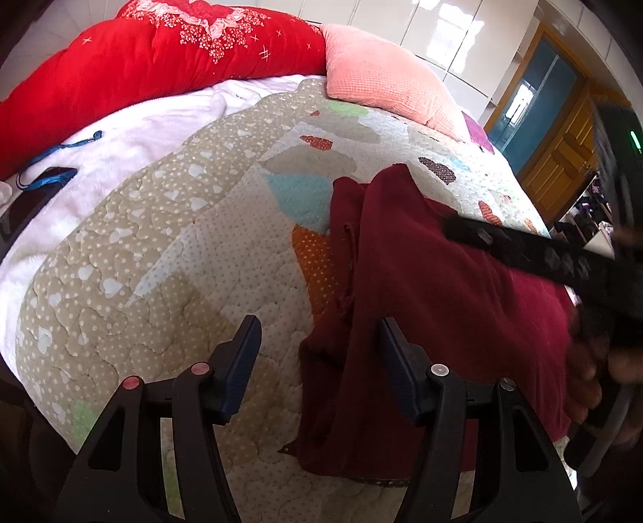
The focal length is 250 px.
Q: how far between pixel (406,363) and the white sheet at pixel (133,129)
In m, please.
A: 0.393 m
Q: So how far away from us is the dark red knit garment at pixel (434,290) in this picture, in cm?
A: 14.4 cm
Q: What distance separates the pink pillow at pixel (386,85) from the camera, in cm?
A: 41.0 cm
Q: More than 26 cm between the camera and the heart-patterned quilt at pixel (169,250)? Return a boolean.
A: false
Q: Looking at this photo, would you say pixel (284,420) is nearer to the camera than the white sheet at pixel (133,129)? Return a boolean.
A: true
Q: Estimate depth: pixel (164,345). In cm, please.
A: 11.4 cm
